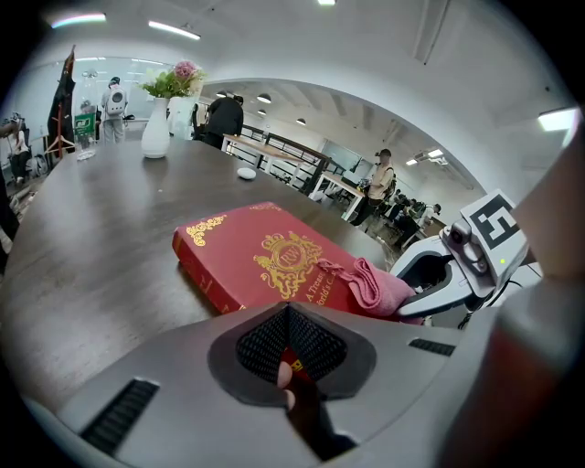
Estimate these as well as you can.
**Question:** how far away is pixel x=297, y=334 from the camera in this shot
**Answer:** 3.4 in

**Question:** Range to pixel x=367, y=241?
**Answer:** 17.4 in

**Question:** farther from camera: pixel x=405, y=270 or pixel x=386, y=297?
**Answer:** pixel x=405, y=270

